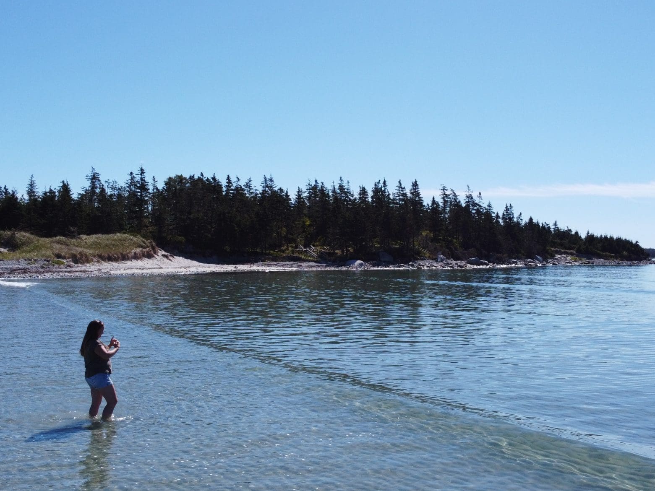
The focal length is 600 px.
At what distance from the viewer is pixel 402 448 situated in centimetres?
1180

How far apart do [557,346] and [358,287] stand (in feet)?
139

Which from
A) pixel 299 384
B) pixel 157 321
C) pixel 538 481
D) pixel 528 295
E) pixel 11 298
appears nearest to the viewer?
pixel 538 481

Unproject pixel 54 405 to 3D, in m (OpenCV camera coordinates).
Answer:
(-6.60, 3.89, 14.73)

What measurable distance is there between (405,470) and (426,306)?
116 ft

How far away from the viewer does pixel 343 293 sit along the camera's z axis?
193 feet

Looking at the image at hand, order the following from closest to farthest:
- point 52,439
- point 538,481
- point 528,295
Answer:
point 538,481 → point 52,439 → point 528,295

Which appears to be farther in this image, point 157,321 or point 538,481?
point 157,321

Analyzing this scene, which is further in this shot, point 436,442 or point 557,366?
point 557,366

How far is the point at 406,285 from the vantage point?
73.3m

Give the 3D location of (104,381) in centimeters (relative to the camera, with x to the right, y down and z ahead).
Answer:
(-484, 297, 1318)

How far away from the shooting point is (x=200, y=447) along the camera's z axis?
11639 millimetres

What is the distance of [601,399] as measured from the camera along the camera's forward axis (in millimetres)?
16192

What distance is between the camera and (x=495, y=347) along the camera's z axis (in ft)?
84.1

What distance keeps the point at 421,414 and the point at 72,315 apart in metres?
28.1

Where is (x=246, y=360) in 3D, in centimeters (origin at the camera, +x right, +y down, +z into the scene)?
(-295, 422, 2203)

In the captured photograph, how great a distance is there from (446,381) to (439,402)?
290 centimetres

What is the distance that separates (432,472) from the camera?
10359 mm

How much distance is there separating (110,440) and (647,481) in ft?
32.6

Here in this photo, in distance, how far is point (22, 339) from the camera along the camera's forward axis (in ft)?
86.4

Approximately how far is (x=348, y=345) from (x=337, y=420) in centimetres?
1201

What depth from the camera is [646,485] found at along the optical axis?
987 cm
